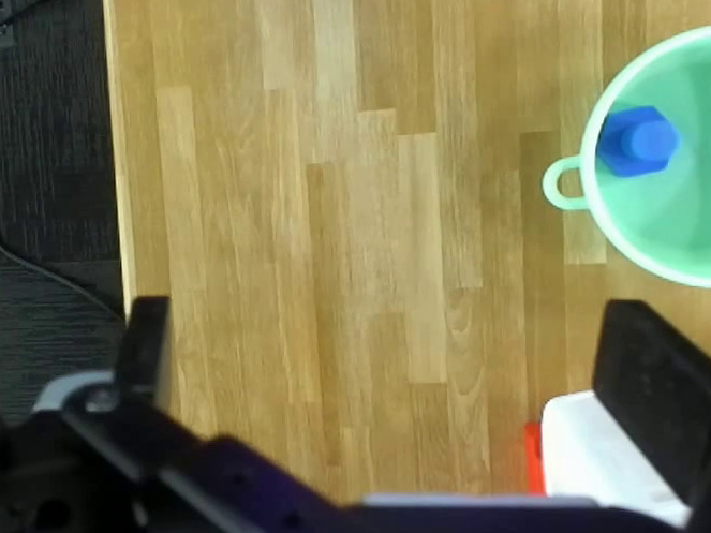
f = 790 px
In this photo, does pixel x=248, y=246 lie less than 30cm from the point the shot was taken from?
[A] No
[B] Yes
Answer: A
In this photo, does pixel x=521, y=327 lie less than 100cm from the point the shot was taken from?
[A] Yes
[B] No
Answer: A
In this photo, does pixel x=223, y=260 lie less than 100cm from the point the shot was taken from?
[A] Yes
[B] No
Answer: A
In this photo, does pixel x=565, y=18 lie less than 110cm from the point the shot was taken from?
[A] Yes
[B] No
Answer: A
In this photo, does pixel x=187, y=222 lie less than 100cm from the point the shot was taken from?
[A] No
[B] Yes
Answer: B
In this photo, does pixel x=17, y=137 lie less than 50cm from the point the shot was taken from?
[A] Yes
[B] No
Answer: B
